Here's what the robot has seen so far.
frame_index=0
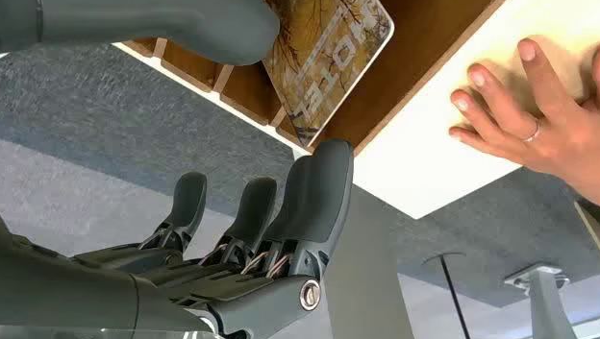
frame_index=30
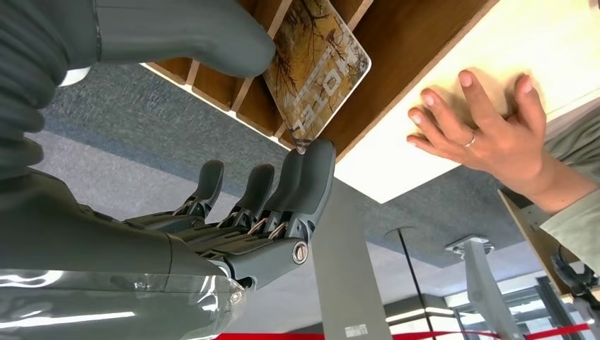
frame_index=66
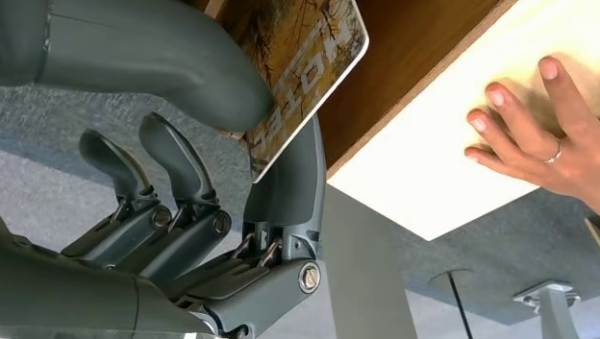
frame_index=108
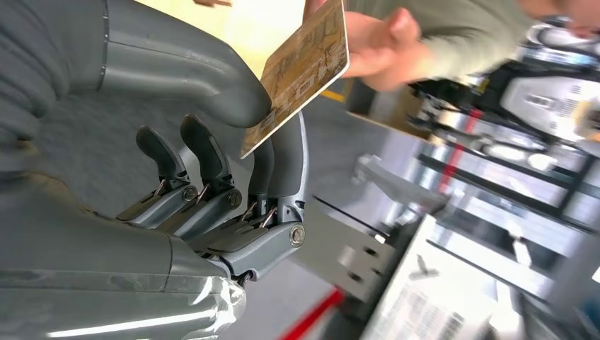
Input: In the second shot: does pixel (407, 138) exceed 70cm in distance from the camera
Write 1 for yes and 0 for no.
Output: 0
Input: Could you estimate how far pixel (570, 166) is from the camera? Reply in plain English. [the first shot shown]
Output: It's 37.4cm away.
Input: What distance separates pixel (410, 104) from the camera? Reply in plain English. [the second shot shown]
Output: About 34.5cm.
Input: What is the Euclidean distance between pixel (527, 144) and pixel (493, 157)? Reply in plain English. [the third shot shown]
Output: Roughly 4.4cm in a straight line.
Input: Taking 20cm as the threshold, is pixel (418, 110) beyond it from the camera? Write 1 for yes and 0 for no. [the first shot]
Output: 1
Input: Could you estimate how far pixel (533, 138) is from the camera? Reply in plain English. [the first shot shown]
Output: Estimated at 34.9cm.
